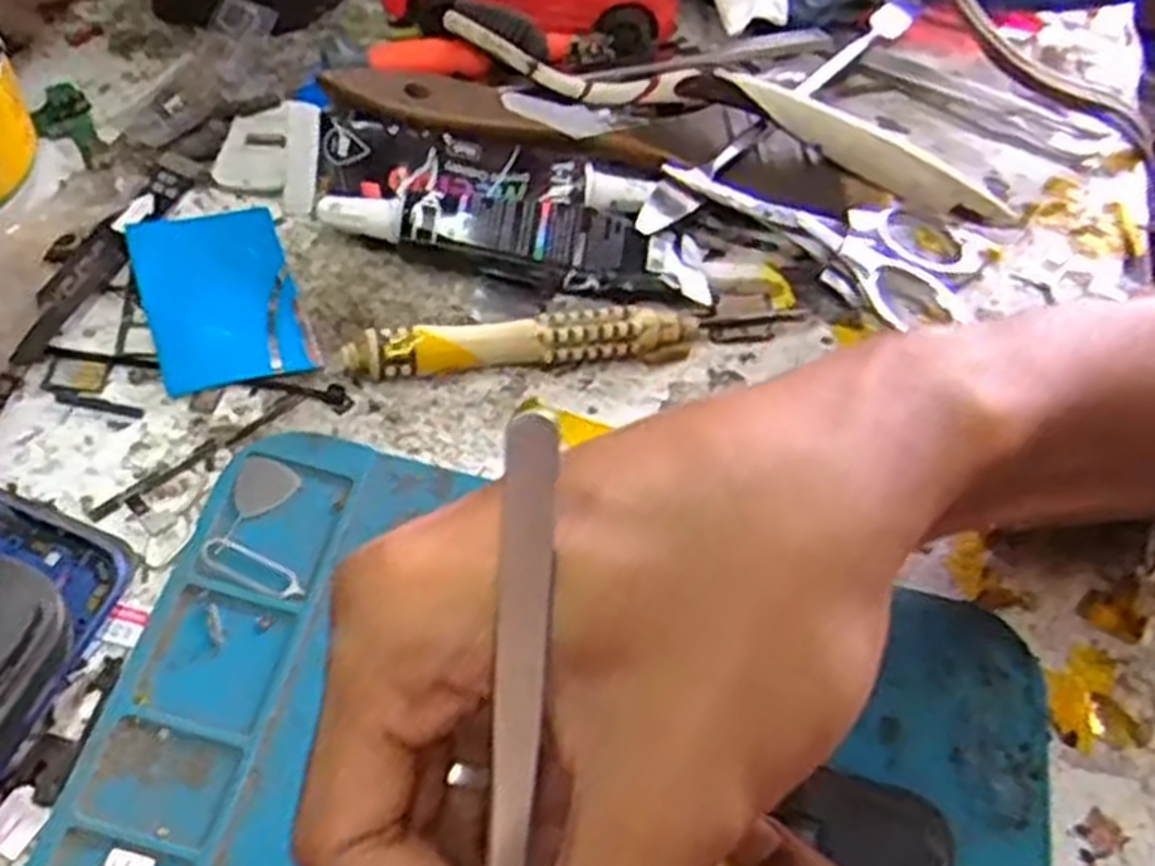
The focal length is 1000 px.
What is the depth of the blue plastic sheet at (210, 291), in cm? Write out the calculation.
Opposite edges: (192, 217), (239, 385)
Actual size ≈ 4.7 cm
Size in the image = √((239 - 192)² + (385 - 217)²) = 174 px
Distance from the camera = focal length · actual size / size in the image = 1000 · 4.7 / 174 = 27.0 cm
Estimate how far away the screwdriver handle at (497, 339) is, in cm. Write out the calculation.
Opposite edges: (340, 355), (699, 331)
Actual size ≈ 9.5 cm
Size in the image = √((699 - 340)² + (355 - 331)²) = 360 px
Distance from the camera = focal length · actual size / size in the image = 1000 · 9.5 / 360 = 26.4 cm
